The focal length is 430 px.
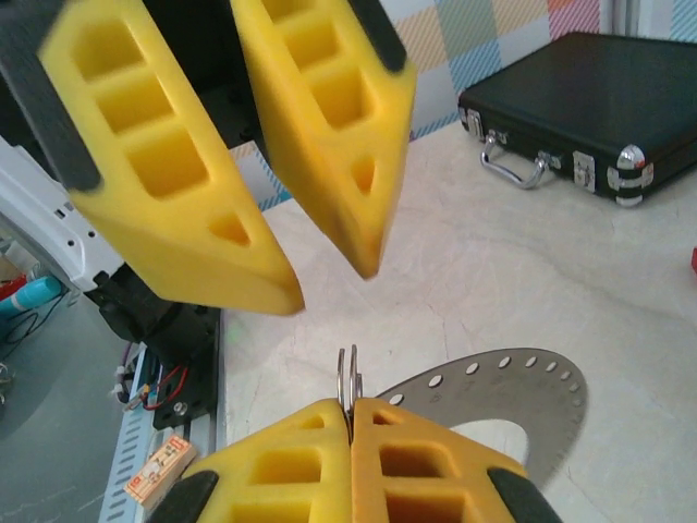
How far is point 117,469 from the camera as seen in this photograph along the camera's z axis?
1.385 ft

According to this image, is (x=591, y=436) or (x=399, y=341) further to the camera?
(x=399, y=341)

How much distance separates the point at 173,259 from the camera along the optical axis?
0.073 meters

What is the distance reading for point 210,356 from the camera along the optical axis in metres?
0.478

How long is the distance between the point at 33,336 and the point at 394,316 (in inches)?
24.10

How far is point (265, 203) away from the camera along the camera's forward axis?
765 mm

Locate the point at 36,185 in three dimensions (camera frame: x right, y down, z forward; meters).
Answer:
(-0.268, -0.067, 0.370)

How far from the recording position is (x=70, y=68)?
74 mm

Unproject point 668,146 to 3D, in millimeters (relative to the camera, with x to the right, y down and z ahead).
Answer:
(294, -105, 383)

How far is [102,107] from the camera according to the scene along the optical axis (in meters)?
0.074

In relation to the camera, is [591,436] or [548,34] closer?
[591,436]

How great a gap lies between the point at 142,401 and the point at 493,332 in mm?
373

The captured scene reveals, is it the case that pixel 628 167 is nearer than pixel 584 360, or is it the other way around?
pixel 584 360

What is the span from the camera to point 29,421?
1.738ft

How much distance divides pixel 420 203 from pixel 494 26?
1.145ft

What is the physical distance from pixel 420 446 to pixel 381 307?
38.0cm

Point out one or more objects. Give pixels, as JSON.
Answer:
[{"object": "keyring", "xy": [353, 376]}]

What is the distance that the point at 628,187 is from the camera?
400 millimetres
